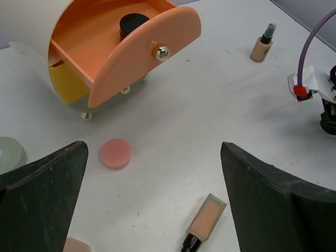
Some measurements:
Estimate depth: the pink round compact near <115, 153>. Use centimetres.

44.0 centimetres or so.

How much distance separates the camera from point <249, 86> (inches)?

I'd estimate 22.5 inches.

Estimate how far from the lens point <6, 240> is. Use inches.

It's roughly 2.9 inches from the lens.

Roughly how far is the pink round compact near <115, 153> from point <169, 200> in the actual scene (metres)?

0.123 metres

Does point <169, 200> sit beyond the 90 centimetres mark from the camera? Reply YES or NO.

NO

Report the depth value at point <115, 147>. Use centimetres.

I'd say 44.6 centimetres.

